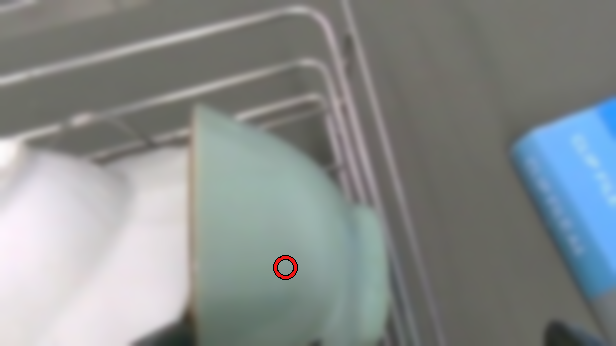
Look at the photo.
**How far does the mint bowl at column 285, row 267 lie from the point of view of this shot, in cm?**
15.3

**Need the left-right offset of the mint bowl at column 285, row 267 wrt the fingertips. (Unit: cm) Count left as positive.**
+2.1

